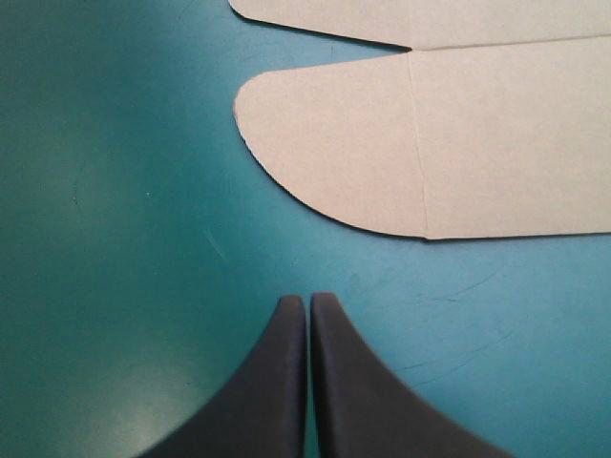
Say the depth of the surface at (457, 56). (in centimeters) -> 24 cm
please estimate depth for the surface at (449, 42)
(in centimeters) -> 25 cm
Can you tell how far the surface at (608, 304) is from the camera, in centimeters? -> 20 cm
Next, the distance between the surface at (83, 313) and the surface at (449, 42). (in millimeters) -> 224 mm
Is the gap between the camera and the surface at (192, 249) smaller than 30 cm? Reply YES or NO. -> YES
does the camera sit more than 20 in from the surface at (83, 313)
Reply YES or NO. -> NO
